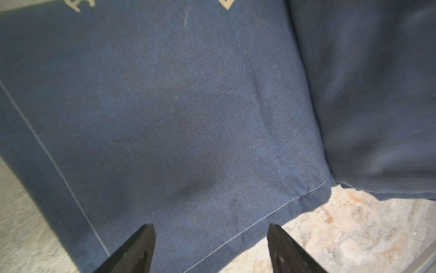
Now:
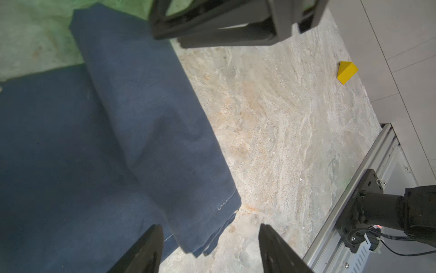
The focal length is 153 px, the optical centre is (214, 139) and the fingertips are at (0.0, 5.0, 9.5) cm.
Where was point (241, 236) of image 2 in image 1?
[338, 230]
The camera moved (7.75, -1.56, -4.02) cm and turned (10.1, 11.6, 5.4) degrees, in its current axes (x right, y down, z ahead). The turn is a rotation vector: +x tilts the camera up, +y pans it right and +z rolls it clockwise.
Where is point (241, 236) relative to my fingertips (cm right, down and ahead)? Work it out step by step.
Same point in image 1: (338, 230)
Lens distortion: small
With the camera's turn undone = (338, 230) rotated by (-10.1, -11.6, -5.4) degrees = (312, 243)
Disparity in x = 312 - 241 = 71 px
Pixels from centre = 312 - 214 = 98 px
Depth = (focal length * move right - pixels from centre * move ahead) / disparity = (153 * 7.75 - 98 * (-4.02)) / 71 = (1185.75 - (-393.96)) / 71 = 1579.71 / 71 = 22.2 cm
Right of the camera ≈ 4.0 cm
Down from the camera ≈ 13.1 cm
From the fingertips = (right, down, depth) - fingertips = (4.0, 13.1, 22.2) - (0.0, 5.0, 9.5) = (4.0, 8.1, 12.7) cm
Would closing now pinch that exact spot? no
